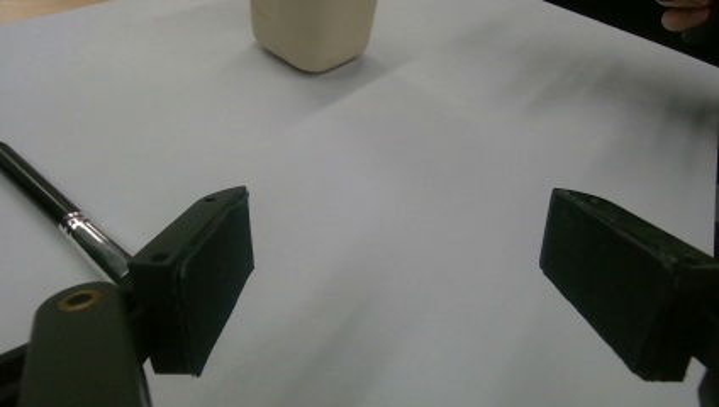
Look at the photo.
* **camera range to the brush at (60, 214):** 0.174 meters
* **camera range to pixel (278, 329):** 0.165 meters
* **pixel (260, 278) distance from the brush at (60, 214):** 0.100 meters
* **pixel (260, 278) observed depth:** 0.179 meters
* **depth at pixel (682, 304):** 0.065 meters
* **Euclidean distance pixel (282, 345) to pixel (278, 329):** 0.007 meters
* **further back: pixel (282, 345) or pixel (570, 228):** Pixel (282, 345)
